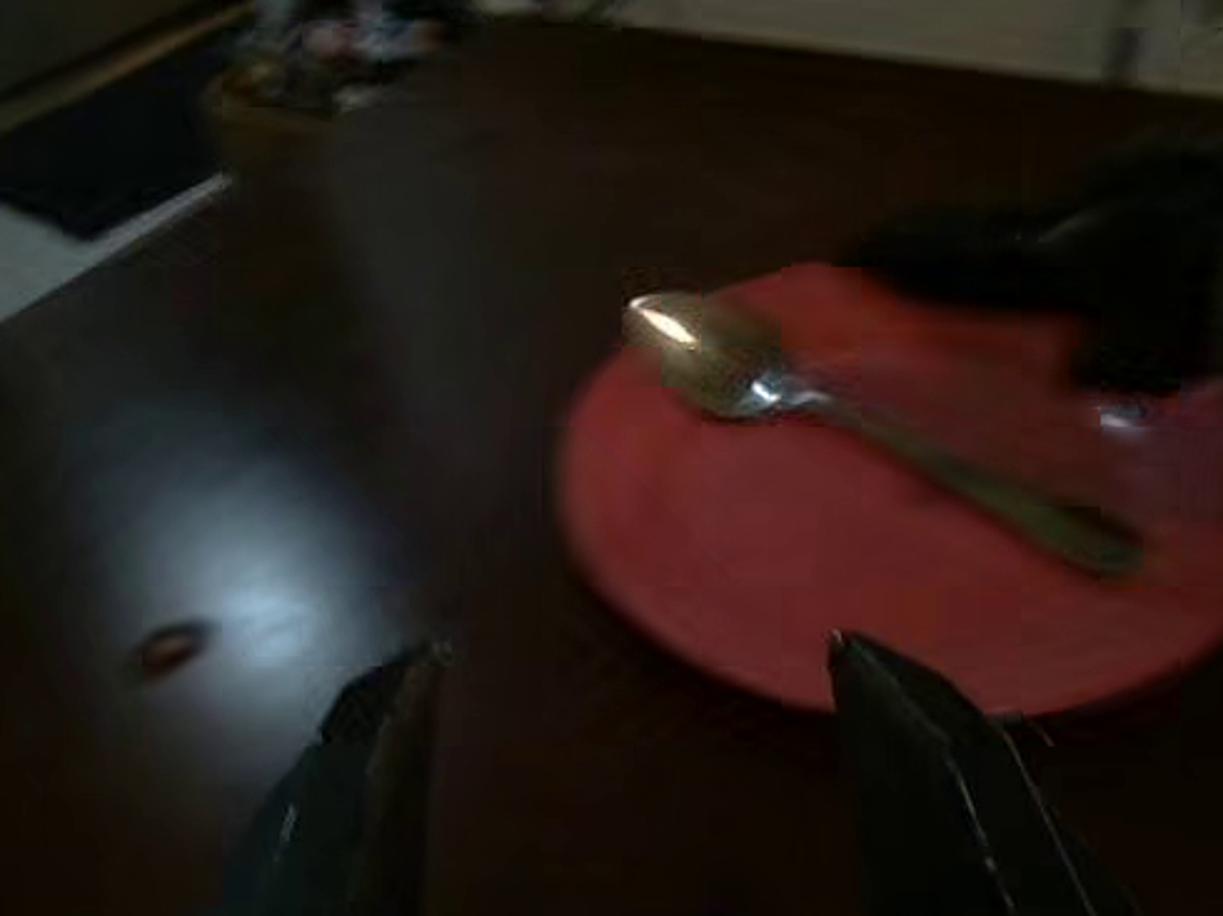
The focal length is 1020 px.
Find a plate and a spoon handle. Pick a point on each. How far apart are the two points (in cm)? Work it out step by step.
Plate: pixel (755, 540), depth ~ 32.8 cm
Spoon handle: pixel (1081, 535), depth ~ 30.1 cm
Gap in the image plane ~ 9.3 cm
Depth gap = 32.8 - 30.1 = 2.7 cm
Straight-line distance = sqrt(gap in the image plane**2 + depth gap**2) = sqrt(9.3**2 + 2.7**2) = 9.7 cm
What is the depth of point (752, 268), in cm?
44.4
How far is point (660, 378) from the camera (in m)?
0.385
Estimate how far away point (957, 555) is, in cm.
30.8
